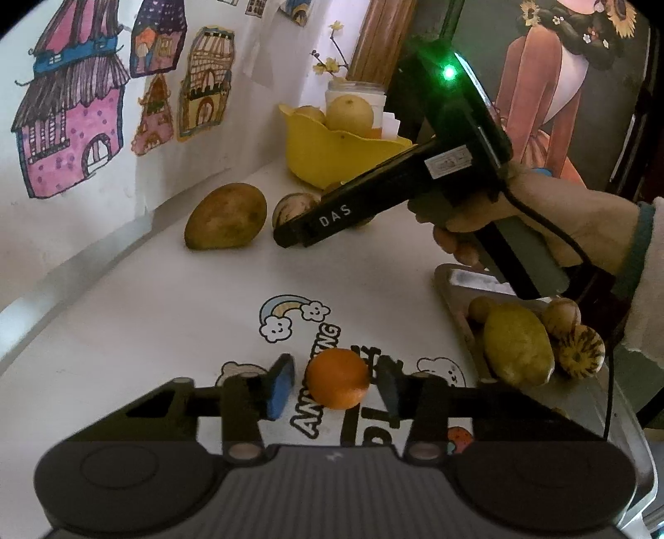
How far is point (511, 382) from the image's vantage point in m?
0.186

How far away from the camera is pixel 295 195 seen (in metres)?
0.264

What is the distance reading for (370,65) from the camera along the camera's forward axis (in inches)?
16.29

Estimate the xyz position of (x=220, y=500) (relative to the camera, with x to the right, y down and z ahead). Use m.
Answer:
(-0.020, 0.038, 0.042)

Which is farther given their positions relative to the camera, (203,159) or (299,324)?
(203,159)

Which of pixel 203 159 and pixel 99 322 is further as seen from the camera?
pixel 203 159

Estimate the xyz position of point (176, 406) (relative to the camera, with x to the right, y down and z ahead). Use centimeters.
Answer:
(-4.5, 3.4, 7.6)

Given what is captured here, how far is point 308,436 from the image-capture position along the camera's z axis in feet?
0.456

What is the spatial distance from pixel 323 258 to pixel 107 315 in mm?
184

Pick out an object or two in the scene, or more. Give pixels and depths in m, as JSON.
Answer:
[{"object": "small orange fruit", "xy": [338, 378], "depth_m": 0.147}, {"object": "worktop", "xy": [145, 332], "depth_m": 0.154}, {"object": "metal tray", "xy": [461, 286], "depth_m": 0.302}]

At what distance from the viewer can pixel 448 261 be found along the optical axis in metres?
0.346

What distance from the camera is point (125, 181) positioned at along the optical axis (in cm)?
15.8

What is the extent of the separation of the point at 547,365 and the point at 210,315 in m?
0.230

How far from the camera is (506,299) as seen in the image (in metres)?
0.305

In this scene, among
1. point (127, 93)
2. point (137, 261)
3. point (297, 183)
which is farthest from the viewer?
point (297, 183)

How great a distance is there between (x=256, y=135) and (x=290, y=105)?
0.350 feet

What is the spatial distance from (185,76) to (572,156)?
88.2cm

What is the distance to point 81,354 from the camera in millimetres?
124
